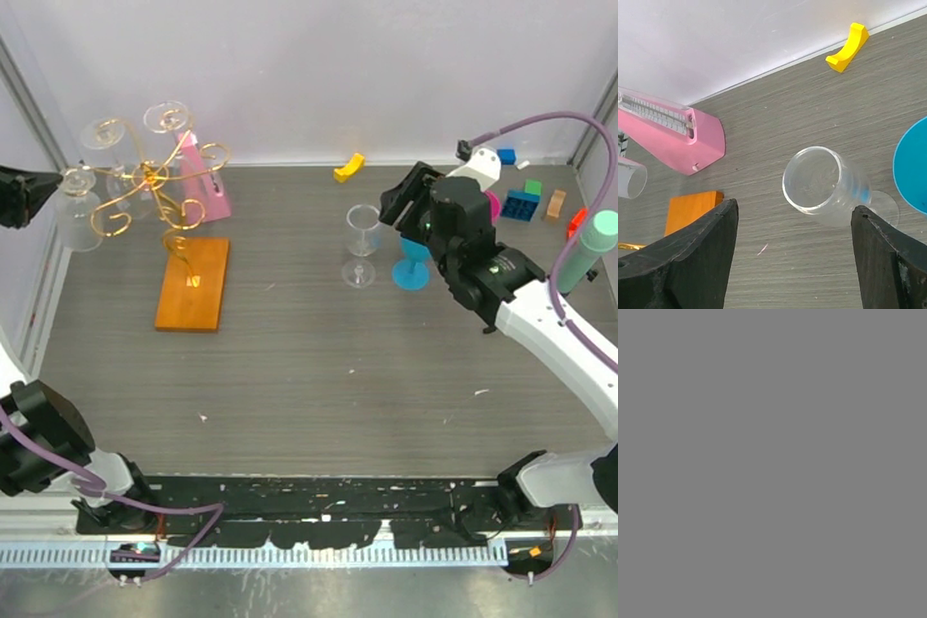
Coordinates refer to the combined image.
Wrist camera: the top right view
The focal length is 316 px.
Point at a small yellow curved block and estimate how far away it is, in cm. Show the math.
Location: (847, 49)
Opposite edges: (831, 68), (864, 25)
Size in the image = √((864 − 831)² + (68 − 25)²) = 54 px
Physical size ≈ 8.2 cm
Distance = focal length × physical size ÷ size in the image = 316 × 8.2 ÷ 54 = 48.0 cm
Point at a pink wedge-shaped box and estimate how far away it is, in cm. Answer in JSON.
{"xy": [670, 131], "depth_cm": 52.7}
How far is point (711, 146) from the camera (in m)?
0.572
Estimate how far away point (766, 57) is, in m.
0.587
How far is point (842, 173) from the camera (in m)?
0.261
